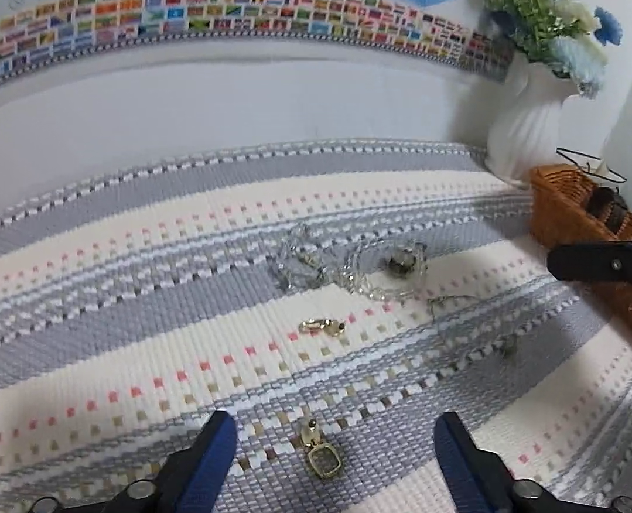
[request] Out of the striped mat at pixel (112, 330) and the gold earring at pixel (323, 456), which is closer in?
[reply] the gold earring
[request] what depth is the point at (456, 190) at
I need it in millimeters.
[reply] roughly 376 millimeters
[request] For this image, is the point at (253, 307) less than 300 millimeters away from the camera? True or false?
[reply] true
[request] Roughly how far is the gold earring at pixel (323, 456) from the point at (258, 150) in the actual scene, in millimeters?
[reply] roughly 281 millimeters
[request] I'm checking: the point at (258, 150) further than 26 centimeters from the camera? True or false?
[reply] true
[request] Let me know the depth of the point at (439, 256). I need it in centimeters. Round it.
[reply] roughly 28 centimeters
